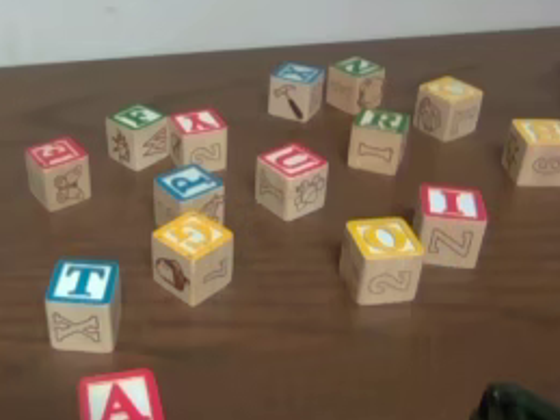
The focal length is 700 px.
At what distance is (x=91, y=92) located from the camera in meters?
0.54

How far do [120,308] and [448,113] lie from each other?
0.26 m

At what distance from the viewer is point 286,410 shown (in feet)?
1.00

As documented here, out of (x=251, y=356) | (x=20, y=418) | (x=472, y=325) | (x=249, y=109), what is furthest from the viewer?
(x=249, y=109)

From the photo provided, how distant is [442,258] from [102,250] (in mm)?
178

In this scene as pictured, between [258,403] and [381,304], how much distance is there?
3.51 inches

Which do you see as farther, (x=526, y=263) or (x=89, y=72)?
(x=89, y=72)

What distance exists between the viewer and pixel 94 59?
23.36 inches

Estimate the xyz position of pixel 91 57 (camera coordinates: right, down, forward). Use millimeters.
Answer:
(-164, -133, 591)

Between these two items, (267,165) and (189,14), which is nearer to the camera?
(267,165)

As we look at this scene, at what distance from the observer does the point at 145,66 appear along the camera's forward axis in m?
0.58

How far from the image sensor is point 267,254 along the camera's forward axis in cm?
39.0

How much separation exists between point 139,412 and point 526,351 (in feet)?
0.60

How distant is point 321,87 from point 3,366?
310mm

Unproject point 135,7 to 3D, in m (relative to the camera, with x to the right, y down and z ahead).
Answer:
(-0.122, -0.171, 0.577)

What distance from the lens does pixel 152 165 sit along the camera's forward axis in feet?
1.49

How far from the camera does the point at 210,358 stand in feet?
1.06

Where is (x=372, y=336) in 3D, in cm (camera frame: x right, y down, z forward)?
(4.0, 5.8, 34.6)

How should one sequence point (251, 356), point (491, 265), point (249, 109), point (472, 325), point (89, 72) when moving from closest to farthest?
point (251, 356), point (472, 325), point (491, 265), point (249, 109), point (89, 72)

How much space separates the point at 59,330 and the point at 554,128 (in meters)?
0.32

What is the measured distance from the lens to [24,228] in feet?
1.28

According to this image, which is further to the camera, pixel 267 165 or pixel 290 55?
pixel 290 55

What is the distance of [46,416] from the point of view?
28.6cm
